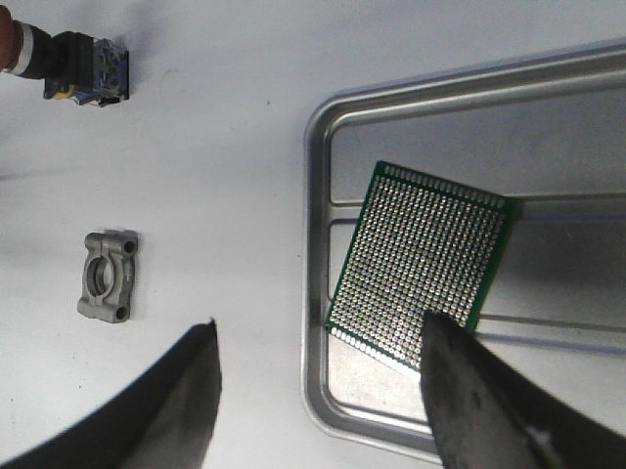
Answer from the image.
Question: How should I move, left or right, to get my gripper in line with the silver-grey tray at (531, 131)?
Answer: Right.

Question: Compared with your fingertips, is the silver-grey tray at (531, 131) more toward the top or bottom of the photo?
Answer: Top.

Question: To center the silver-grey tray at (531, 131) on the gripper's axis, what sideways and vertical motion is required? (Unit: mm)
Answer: Right: 77 millimeters, then up: 40 millimeters.

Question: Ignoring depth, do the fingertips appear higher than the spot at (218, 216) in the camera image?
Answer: No.

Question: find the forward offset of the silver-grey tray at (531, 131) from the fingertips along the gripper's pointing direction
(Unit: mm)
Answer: 81 millimeters.

